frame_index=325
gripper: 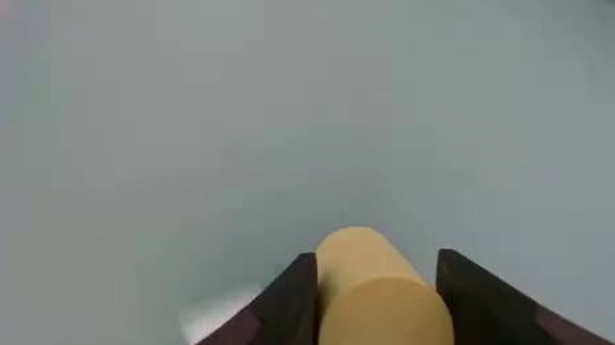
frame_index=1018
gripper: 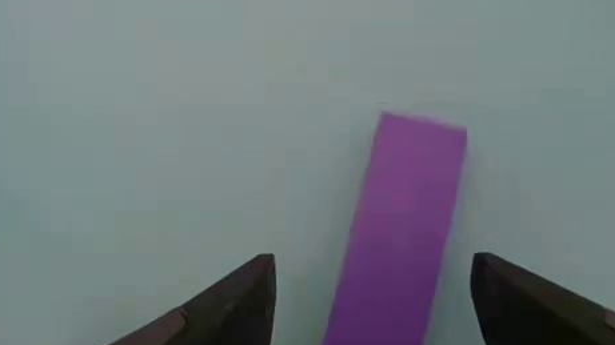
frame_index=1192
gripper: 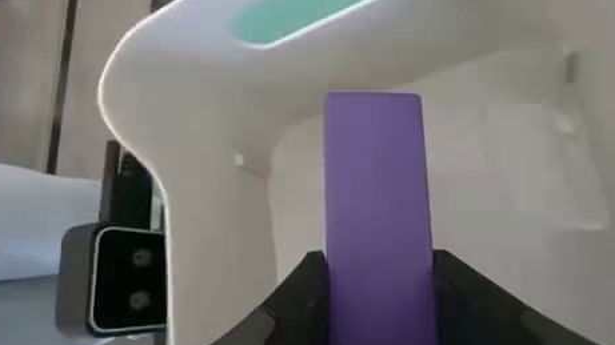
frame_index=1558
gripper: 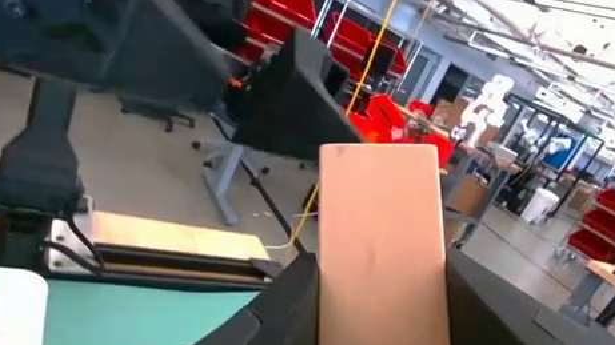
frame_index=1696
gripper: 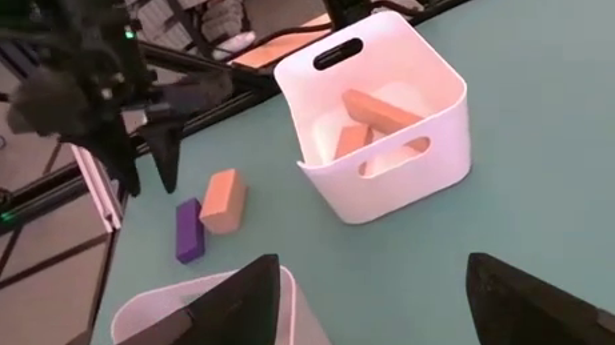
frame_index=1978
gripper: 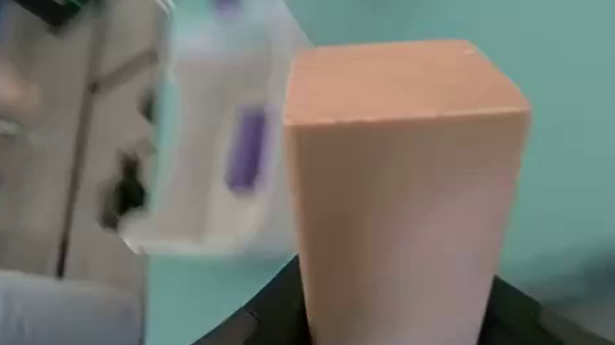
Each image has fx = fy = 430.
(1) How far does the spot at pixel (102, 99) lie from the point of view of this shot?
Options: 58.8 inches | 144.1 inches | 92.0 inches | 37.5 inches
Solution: 92.0 inches
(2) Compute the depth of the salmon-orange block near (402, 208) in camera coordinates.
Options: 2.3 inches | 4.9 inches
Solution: 2.3 inches
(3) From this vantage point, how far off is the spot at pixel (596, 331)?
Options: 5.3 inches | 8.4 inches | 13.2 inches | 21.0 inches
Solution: 8.4 inches
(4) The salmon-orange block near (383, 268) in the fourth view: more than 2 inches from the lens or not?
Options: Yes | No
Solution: Yes
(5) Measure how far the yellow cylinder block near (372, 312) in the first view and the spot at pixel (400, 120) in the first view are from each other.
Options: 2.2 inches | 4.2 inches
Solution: 4.2 inches
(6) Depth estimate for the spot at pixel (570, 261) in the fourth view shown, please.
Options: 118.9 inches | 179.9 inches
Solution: 179.9 inches
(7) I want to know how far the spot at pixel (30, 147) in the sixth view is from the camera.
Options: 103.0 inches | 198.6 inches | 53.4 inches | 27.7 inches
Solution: 103.0 inches
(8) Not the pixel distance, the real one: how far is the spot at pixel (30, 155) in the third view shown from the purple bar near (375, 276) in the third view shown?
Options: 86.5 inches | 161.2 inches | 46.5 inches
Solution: 86.5 inches
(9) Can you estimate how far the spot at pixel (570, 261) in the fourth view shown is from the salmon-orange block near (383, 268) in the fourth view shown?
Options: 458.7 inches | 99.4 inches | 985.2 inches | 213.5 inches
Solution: 213.5 inches
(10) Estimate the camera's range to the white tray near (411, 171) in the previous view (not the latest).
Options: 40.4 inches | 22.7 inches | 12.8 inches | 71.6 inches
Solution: 12.8 inches
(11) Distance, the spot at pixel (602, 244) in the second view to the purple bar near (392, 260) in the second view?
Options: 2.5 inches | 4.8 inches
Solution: 2.5 inches
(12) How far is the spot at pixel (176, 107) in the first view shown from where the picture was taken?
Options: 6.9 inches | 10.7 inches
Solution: 6.9 inches
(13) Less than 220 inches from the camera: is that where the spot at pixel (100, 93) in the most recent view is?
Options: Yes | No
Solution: Yes
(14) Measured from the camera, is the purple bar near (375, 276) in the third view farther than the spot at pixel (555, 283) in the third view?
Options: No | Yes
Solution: No
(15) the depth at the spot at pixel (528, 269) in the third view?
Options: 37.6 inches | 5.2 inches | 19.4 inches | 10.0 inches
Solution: 5.2 inches
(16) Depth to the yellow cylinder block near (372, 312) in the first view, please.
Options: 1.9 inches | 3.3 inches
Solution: 3.3 inches
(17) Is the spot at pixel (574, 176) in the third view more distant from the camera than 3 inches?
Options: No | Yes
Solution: Yes
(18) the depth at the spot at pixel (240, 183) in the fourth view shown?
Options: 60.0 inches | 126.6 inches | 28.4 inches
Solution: 126.6 inches
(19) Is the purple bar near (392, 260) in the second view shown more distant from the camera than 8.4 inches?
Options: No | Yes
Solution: No
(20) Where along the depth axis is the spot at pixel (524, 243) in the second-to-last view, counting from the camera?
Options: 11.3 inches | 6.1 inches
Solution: 11.3 inches
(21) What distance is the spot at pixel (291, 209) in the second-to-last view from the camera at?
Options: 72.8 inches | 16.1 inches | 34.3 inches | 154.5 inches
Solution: 16.1 inches
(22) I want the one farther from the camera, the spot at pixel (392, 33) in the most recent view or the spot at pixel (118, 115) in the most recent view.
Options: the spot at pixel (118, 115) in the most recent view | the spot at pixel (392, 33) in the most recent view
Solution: the spot at pixel (118, 115) in the most recent view
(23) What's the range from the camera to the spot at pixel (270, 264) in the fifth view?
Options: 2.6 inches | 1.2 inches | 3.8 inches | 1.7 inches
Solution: 3.8 inches
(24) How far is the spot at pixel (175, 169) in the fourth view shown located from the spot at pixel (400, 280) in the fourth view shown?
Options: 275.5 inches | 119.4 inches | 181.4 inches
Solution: 119.4 inches
